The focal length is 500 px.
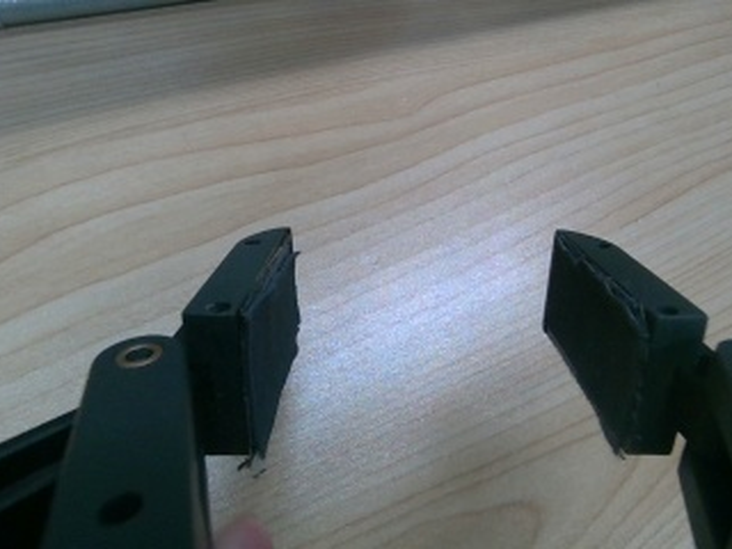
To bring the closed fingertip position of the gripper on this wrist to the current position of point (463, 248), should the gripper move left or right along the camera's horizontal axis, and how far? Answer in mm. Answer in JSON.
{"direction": "right", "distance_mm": 19}

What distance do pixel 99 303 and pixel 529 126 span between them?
0.152 meters

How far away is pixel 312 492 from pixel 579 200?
127mm

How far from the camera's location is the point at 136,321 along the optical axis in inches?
4.86

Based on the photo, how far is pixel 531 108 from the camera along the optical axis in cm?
18.7

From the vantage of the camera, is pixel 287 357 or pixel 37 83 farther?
pixel 37 83

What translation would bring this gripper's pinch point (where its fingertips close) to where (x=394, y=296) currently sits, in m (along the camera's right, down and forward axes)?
(-0.002, 0.011, 0.031)

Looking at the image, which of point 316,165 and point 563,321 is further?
point 316,165

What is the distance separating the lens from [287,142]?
159mm

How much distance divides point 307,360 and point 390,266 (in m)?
0.036

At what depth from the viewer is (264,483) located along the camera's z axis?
110 millimetres

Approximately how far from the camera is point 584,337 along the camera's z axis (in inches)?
3.55

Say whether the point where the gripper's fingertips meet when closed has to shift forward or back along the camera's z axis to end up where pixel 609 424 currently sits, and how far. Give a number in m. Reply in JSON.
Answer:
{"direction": "back", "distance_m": 0.025}

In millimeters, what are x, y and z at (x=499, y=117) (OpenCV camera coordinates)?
(50, -58, 182)

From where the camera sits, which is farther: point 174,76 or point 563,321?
point 174,76

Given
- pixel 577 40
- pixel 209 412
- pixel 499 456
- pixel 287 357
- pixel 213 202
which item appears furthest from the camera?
pixel 577 40

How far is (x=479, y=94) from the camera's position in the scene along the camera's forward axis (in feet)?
0.611

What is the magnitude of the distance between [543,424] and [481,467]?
0.021m

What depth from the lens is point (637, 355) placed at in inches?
2.90

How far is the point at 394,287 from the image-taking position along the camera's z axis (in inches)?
5.50

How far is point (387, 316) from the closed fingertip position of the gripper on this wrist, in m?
0.032

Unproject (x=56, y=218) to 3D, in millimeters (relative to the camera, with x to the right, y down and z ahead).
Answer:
(-81, -15, 133)

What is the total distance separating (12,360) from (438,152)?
13.2 centimetres

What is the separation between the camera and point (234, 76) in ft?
0.556

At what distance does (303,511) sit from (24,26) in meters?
0.172

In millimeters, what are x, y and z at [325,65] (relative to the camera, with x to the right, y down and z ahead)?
(-14, -76, 180)

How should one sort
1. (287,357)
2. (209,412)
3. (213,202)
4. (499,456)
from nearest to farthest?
(209,412), (287,357), (499,456), (213,202)
